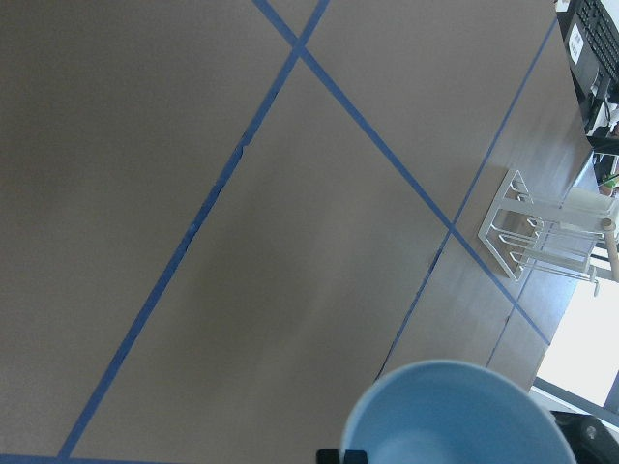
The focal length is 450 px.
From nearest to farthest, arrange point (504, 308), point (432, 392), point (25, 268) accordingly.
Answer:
point (432, 392) < point (25, 268) < point (504, 308)

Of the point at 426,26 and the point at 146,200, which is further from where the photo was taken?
the point at 426,26

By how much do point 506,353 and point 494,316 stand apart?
0.569 ft

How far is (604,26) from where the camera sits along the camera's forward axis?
111.0cm

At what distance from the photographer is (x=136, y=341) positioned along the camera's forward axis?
370mm

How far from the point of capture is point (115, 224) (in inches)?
13.04

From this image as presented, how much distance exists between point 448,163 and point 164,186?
16.42 inches

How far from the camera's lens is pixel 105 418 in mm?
368

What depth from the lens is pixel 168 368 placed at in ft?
1.307

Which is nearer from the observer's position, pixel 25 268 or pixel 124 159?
pixel 25 268

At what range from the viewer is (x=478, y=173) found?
2.276ft

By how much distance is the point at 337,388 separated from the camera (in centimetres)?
58.9

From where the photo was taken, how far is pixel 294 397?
0.534 metres

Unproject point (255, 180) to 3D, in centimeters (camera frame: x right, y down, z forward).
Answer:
(-4.9, -4.9, 40.8)

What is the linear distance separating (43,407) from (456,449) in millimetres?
290

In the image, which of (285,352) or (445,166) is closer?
(285,352)

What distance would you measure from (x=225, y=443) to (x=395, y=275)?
0.296 meters

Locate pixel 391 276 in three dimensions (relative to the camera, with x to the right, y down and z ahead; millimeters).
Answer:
(110, 57, 606)

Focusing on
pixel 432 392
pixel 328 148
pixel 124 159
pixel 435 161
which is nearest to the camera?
pixel 432 392

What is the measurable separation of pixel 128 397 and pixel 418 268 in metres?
0.420

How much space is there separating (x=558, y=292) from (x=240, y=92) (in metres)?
1.105

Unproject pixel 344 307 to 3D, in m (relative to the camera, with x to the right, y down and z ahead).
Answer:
(0.043, 0.090, 0.553)

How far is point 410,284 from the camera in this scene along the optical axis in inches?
25.43
